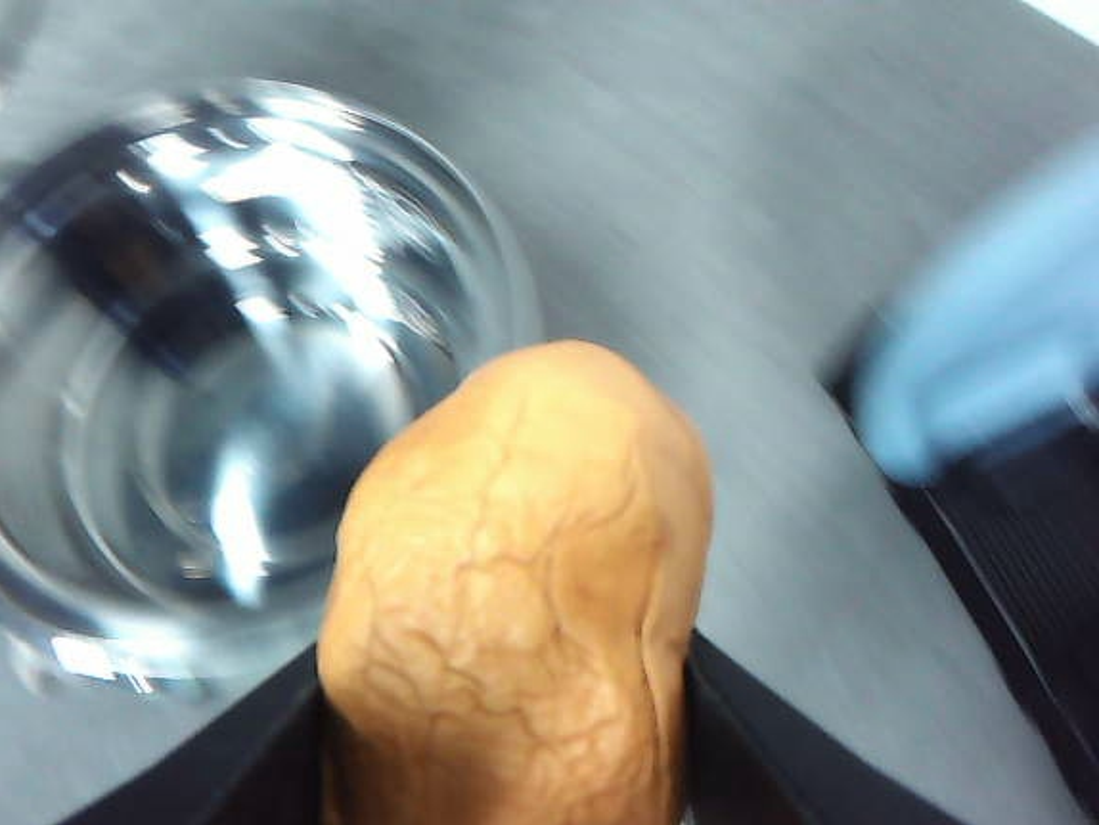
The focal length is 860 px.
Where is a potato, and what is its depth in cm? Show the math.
Location: (521, 536)
Endpoints: (327, 617), (683, 654)
Span in pixels = √((683 - 327)² + (654 - 617)²) = 358 px
Actual span ≈ 4.2 cm
Depth = focal length · actual span / span in pixels = 860 · 4.2 / 358 = 10.1 cm
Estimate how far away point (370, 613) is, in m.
0.098
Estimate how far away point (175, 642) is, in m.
0.294
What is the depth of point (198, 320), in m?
0.430
